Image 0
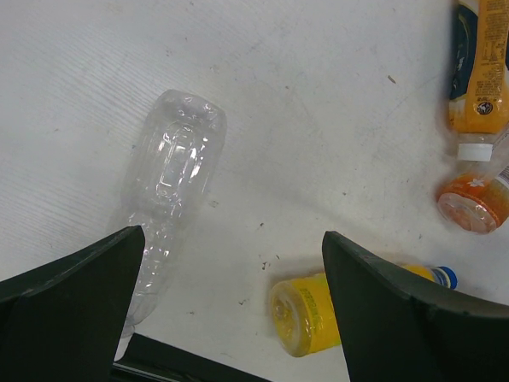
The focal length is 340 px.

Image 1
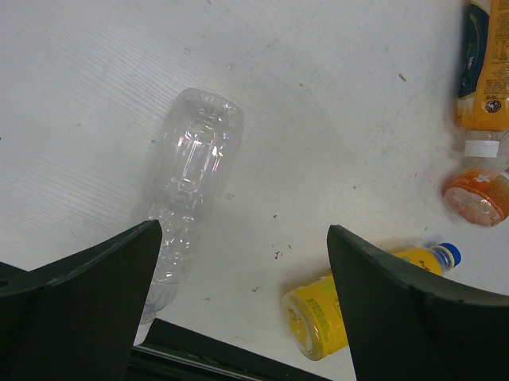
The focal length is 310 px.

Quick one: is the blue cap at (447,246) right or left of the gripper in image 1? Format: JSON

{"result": "right"}

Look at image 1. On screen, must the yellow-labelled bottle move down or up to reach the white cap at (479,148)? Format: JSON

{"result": "up"}

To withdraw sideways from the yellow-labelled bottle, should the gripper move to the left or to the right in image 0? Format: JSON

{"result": "left"}

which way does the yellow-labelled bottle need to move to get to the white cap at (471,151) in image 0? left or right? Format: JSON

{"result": "right"}

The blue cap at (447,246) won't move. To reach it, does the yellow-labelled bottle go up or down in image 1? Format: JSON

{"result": "up"}

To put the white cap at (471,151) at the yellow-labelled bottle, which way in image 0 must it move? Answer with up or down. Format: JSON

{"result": "down"}

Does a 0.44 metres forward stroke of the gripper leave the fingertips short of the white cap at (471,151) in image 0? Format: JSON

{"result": false}

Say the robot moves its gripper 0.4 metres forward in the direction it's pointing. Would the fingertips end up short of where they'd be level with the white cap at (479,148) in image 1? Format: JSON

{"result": false}

